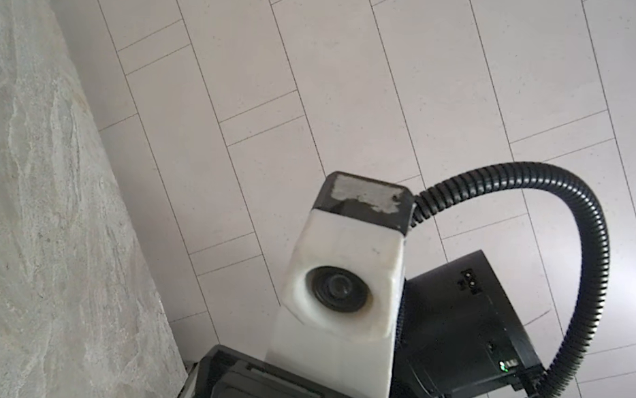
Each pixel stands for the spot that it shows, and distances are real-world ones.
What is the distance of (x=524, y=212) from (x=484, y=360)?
1.815ft

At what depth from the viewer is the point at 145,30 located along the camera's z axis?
2.275ft

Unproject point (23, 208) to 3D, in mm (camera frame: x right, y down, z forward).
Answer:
(-317, 10, 433)

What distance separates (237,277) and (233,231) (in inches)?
2.96

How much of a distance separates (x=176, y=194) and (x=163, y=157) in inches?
2.46

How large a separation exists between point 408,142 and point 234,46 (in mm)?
296

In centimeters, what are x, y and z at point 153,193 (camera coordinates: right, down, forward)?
(-28.4, -0.7, 73.5)

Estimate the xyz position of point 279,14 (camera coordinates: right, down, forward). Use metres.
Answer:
(-0.066, -0.256, 0.693)

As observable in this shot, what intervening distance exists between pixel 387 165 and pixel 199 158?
0.293 meters

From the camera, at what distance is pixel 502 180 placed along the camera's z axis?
175 millimetres

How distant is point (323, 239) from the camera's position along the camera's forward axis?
0.151 m

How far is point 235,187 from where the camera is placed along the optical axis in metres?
0.735

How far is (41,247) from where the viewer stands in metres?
0.444

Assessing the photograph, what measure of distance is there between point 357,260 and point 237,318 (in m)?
0.664

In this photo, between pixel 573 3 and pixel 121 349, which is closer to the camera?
pixel 121 349

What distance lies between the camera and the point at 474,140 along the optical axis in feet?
2.374

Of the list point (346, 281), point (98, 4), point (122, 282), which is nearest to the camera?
point (346, 281)

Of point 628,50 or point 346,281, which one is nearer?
point 346,281

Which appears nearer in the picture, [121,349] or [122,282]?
[121,349]

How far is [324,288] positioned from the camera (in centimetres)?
15.9

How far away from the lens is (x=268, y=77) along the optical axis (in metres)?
0.708

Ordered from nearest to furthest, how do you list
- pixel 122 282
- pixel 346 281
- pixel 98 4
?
pixel 346 281 < pixel 122 282 < pixel 98 4

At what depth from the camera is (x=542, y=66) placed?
70.7cm
